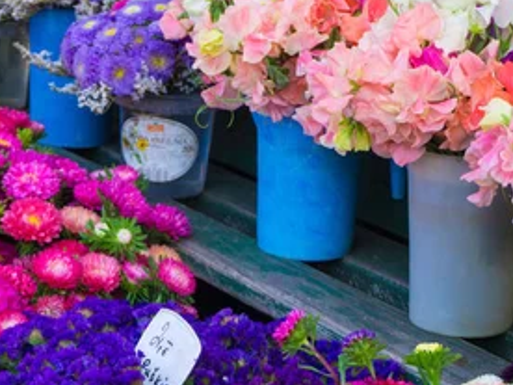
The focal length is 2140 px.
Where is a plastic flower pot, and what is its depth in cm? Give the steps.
Pixel: (460, 253)
Edges: (435, 155), (478, 337)
Apparent span = sqrt((478 - 435)**2 + (337 - 155)**2) = 187 px
True span ~ 19.3 cm
Depth = focal length * true span / apparent span = 2140 * 19.3 / 187 = 220.9 cm
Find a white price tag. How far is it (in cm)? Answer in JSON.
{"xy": [168, 354], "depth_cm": 200.3}
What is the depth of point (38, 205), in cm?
241.4
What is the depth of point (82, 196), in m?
2.492
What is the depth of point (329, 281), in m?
2.409
